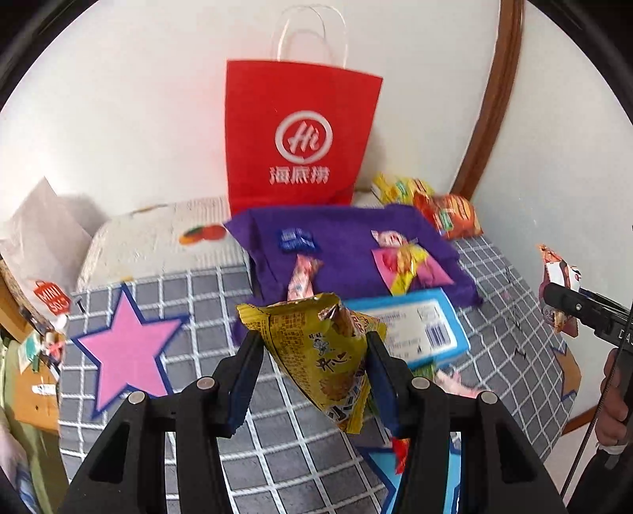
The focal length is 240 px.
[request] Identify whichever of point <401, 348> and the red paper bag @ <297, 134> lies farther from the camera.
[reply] The red paper bag @ <297, 134>
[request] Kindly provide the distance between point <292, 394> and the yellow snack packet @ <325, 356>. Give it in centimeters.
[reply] 15.7 cm
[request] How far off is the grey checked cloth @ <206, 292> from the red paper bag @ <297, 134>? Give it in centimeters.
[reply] 25.1 cm
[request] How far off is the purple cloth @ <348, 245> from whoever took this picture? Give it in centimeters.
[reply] 39.1 cm
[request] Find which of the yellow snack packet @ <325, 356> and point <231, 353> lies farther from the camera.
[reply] Point <231, 353>
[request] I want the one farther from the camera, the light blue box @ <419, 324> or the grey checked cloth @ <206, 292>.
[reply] The grey checked cloth
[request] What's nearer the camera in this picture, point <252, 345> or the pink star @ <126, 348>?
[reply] Point <252, 345>
